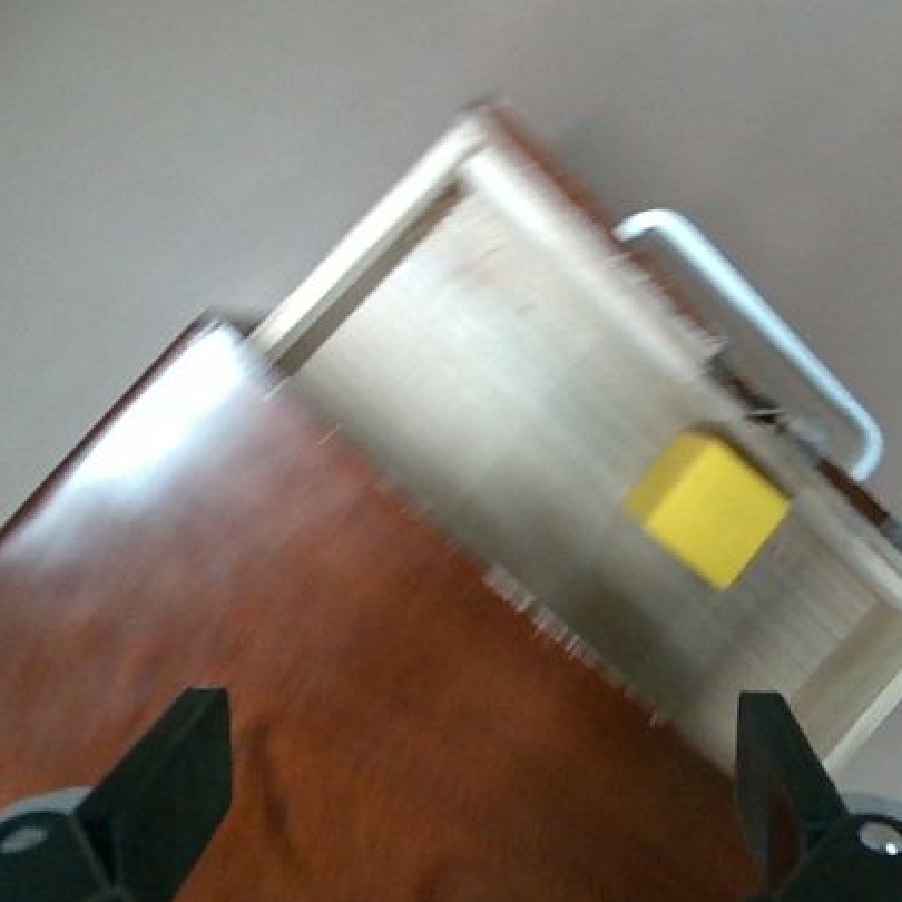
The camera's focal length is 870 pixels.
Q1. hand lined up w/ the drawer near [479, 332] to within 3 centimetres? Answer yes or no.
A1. No

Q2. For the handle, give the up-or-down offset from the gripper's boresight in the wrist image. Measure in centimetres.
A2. Up by 11.5 centimetres

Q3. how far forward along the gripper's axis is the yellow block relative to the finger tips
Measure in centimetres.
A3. 21.7 centimetres

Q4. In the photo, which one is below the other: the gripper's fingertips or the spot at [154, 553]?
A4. The gripper's fingertips

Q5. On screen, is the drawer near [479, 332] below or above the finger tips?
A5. Above

